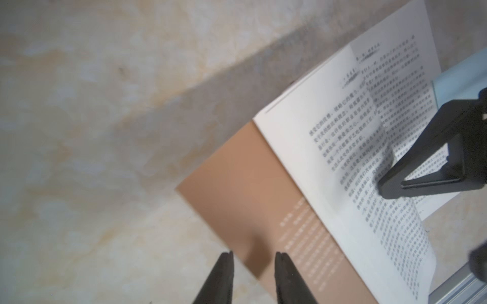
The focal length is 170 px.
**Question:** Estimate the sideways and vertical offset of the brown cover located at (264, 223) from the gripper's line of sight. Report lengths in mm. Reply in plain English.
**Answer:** Getting the TCP in line with the brown cover located at (264, 223) takes 11 mm to the right and 12 mm up.

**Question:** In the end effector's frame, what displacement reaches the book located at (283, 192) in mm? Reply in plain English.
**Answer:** The end effector reaches the book located at (283, 192) with its fingertips after moving 22 mm to the right, 24 mm up and 18 mm forward.

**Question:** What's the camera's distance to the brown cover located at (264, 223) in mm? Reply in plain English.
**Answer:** The z-distance from the camera to the brown cover located at (264, 223) is 97 mm.

